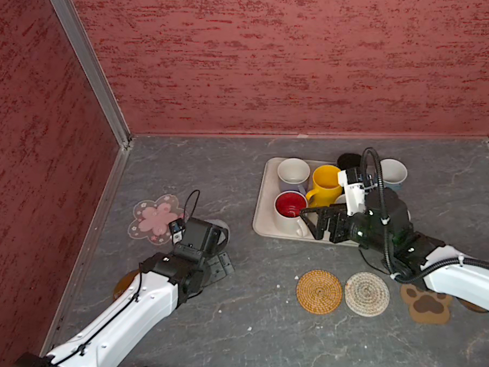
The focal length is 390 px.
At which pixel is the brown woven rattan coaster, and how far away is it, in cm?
(319, 292), 91.8 cm
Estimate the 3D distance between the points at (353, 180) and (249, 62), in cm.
49.8
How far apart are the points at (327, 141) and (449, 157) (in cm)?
37.5
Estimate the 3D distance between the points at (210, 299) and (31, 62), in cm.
65.3
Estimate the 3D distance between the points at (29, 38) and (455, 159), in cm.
113.7
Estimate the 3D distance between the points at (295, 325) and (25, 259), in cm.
59.8
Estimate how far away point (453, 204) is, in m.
1.084
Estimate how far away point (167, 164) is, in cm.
118.2
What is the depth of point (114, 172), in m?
1.213
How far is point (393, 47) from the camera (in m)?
1.025
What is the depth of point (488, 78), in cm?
109.8
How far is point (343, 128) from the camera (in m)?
1.255
